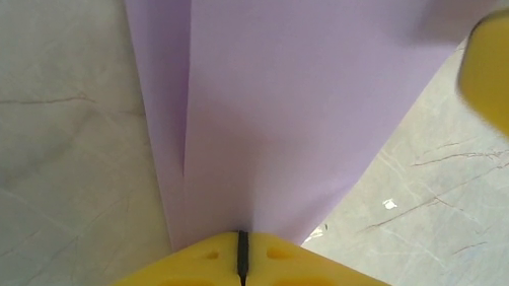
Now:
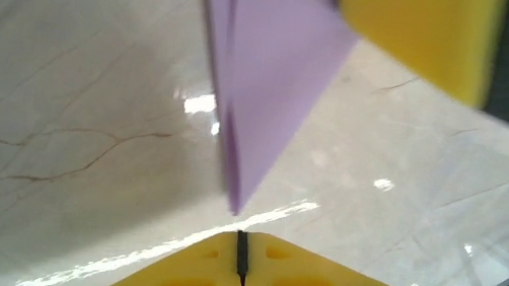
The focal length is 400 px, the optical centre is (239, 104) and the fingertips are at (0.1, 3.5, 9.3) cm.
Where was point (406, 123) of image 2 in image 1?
[398, 252]
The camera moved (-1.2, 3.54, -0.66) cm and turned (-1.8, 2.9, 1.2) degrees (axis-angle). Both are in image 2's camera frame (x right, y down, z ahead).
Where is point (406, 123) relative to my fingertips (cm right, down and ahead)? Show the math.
In image 1: (398, 252)
Lens distortion: small
With the camera's turn undone = (398, 252) rotated by (1.8, -2.9, -1.2) degrees = (376, 232)
Parallax in y = 232 − 123 = 109 px
Pixels from centre = 232 − 104 = 128 px
Depth = (focal length × move down − pixels from centre × move ahead) / parallax = (400 × 3.54 − 128 × (-0.66)) / 109 = (1416 − (-84.48)) / 109 = 1500.48 / 109 = 13.8 cm
Right of the camera = (x − centre x) × depth / focal length = (406 − 239) × 13.8 / 400 = 5.8 cm
Down from the camera = (y − centre y) × depth / focal length = (123 − 104) × 13.8 / 400 = 0.7 cm
From the fingertips = (right, down, depth) − fingertips = (5.8, 0.7, 13.8) − (0.1, 3.5, 9.3) = (5.7, -2.8, 4.5) cm
Between the fingers? no
